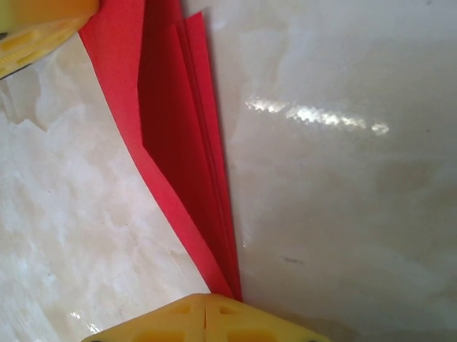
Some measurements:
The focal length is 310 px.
Quick one: is the red paper at (148, 53) leftward of the tool tip? Answer in JSON.
Answer: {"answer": true}
How far is the red paper at (148, 53) from me, looking through this camera? In cm, please. Answer in JSON.
Answer: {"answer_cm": 8.6}
Please report the up or down distance, in the wrist camera image, between the gripper's pointing line and the red paper at (148, 53). In cm, please. Answer in JSON. Count up as positive.
Answer: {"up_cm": 7.0}
